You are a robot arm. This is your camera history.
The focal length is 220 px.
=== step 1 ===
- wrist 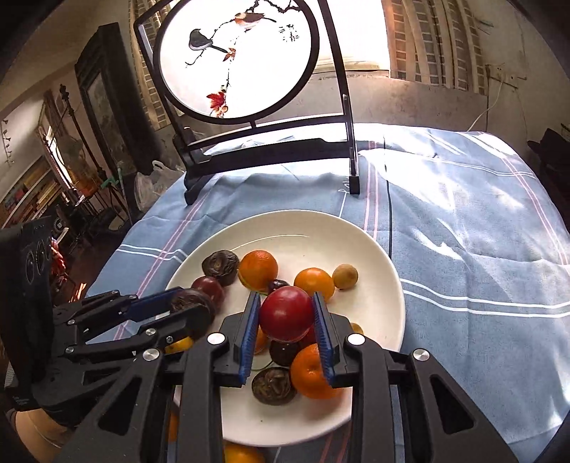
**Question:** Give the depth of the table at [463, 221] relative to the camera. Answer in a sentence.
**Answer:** The table at [463, 221] lies at roughly 233 mm from the camera.

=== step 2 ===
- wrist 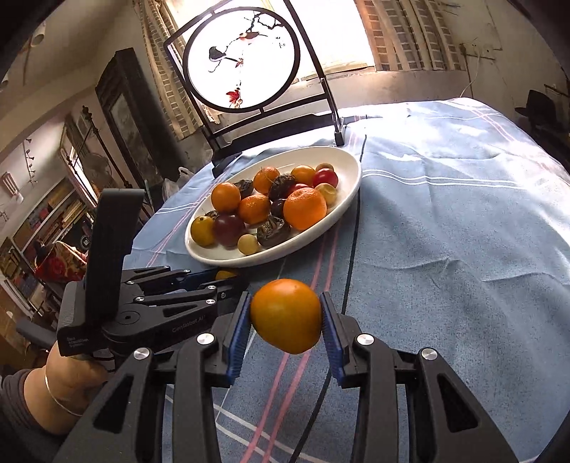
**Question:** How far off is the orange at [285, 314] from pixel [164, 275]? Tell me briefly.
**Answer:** Straight-line distance, pixel [164, 275] to the orange at [285, 314]: 146 mm.

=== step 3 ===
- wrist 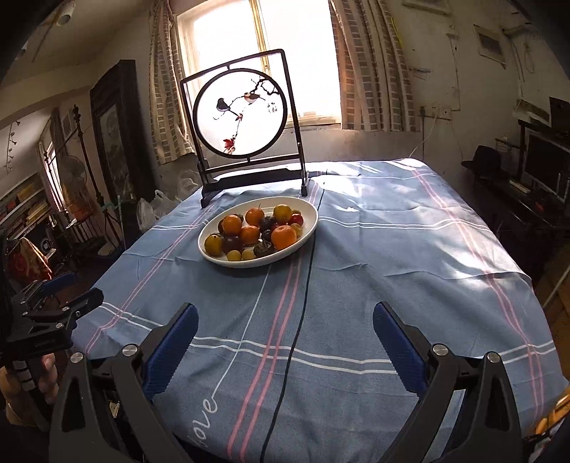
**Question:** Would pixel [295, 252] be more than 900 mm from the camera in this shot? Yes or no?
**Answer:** No

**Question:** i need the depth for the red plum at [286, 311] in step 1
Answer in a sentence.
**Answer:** From where the picture was taken, the red plum at [286, 311] in step 1 is about 109 mm away.

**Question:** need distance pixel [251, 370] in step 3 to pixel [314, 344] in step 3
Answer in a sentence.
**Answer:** From pixel [251, 370] in step 3 to pixel [314, 344] in step 3 it is 79 mm.

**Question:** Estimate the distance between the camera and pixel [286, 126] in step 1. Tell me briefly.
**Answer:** Pixel [286, 126] in step 1 sits 343 mm from the camera.

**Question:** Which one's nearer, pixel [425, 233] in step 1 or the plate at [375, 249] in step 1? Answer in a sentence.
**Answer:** Of pixel [425, 233] in step 1 and the plate at [375, 249] in step 1, the one in front from the camera's view is the plate at [375, 249] in step 1.

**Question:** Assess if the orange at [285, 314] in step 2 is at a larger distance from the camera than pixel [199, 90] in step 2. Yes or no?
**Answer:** No

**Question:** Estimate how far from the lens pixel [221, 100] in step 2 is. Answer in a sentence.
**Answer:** By my estimate, pixel [221, 100] in step 2 is 460 mm from the camera.

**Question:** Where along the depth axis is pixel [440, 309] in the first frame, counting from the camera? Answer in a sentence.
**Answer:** The z-distance from the camera to pixel [440, 309] in the first frame is 172 mm.

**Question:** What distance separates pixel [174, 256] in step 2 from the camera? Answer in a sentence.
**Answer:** Pixel [174, 256] in step 2 has a depth from the camera of 310 mm.

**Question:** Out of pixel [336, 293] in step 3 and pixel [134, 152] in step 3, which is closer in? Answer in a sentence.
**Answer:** Comparing how far pixel [336, 293] in step 3 and pixel [134, 152] in step 3 are from the camera, the nearer is pixel [336, 293] in step 3.

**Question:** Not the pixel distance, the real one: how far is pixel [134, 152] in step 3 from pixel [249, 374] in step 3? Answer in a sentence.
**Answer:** Between pixel [134, 152] in step 3 and pixel [249, 374] in step 3, the distance is 1799 mm.

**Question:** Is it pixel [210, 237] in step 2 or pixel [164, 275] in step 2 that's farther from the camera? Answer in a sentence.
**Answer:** Of the pair pixel [210, 237] in step 2 and pixel [164, 275] in step 2, the one farther out is pixel [210, 237] in step 2.

